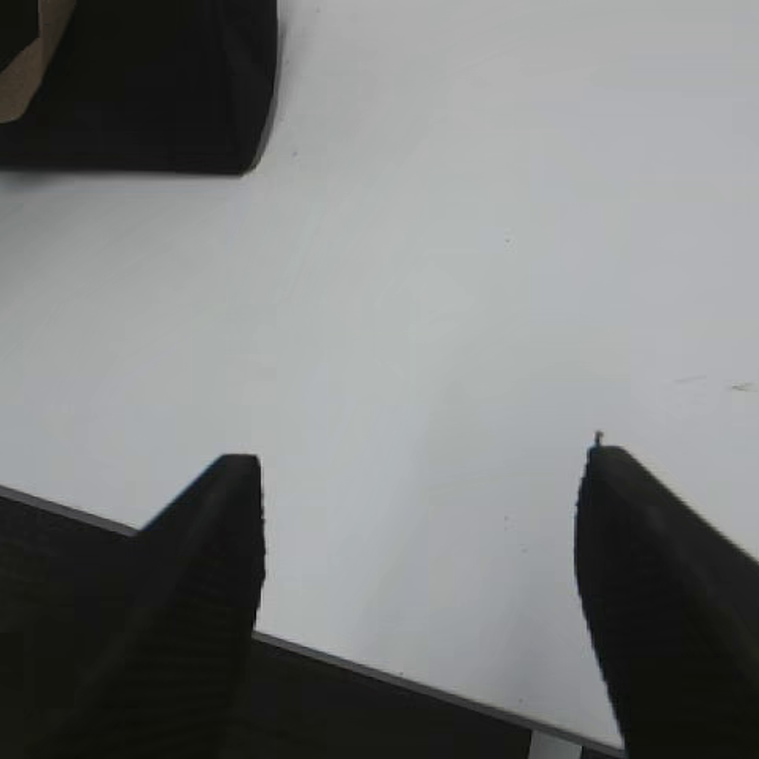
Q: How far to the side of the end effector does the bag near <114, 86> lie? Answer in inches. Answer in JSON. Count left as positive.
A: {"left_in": 6}
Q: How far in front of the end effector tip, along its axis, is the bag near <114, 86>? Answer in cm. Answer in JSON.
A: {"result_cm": 33}
